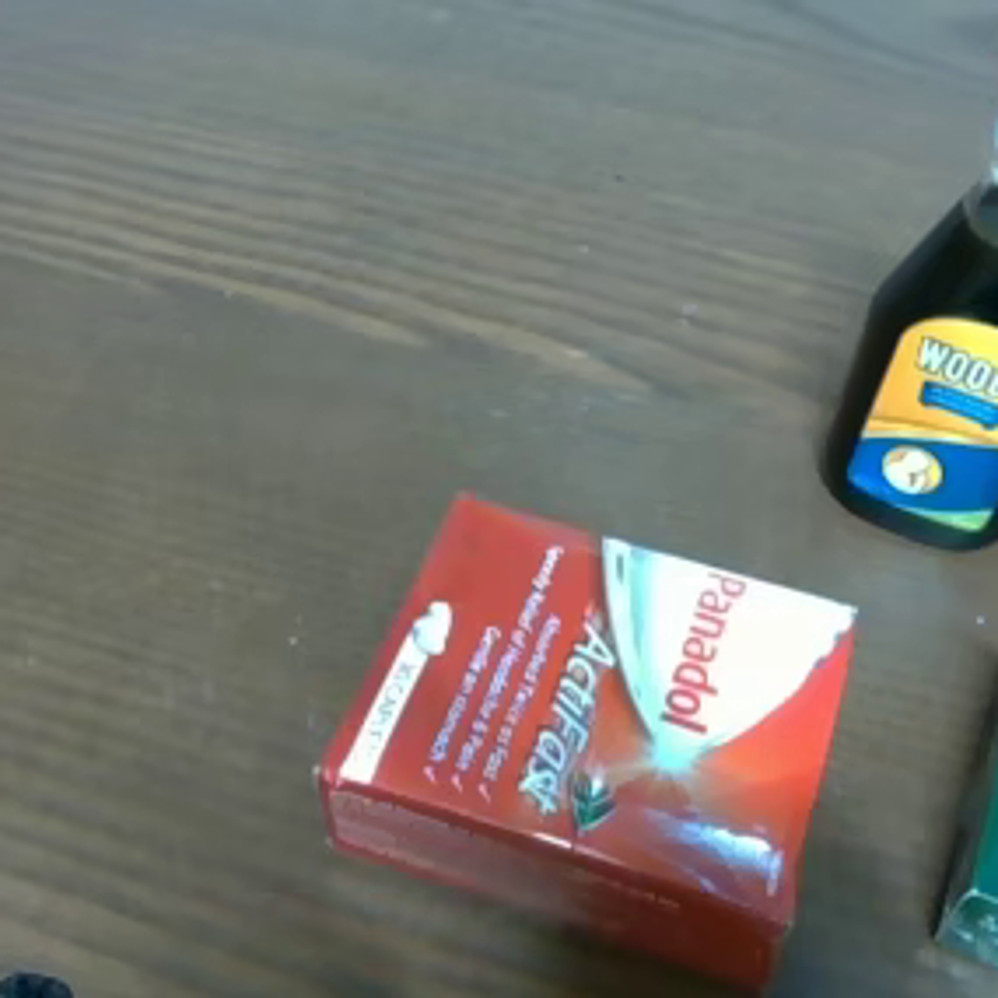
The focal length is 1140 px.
Within the frame, could more equal-width items be lined up side by side to the right of the bottle at <982, 362> than to its left?
A: yes
B: no
-> B: no
Turning the picture 90 degrees clockwise into portrait, which half would hold the bottle at <982, 362>, the top or bottom?
A: bottom
B: top
-> A: bottom
